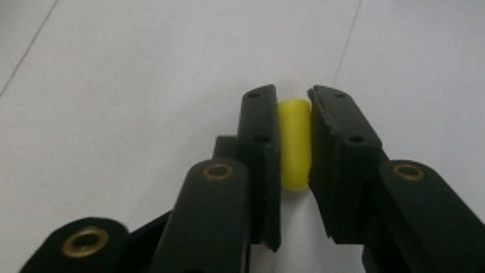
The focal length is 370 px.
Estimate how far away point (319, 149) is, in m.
0.089
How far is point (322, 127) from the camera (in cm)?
8.6
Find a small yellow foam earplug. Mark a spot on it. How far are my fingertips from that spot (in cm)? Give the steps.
Where the fingertips would meet: pixel (284, 134), depth ≈ 10.8 cm
Small yellow foam earplug: pixel (293, 110), depth ≈ 9.4 cm
Forward = object depth - fingertip depth = 9.4 - 10.8 = -1.4 cm
Right of the fingertips ≈ 0.2 cm
Down from the fingertips ≈ -0.6 cm
Total distance = √(forward² + right² + down²) = √((-1.4)² + 0.2² + (-0.6)²) = 1.5 cm
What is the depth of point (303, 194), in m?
0.108
